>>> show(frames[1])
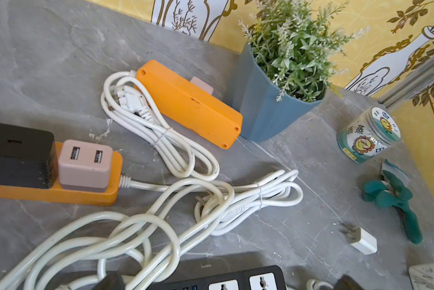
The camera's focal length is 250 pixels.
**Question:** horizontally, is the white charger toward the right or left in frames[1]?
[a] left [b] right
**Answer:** [b]

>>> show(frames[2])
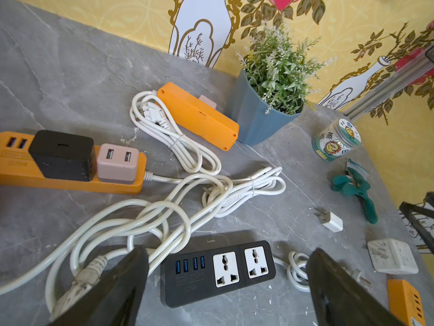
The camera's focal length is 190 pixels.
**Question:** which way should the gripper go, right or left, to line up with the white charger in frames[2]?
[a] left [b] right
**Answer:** [b]

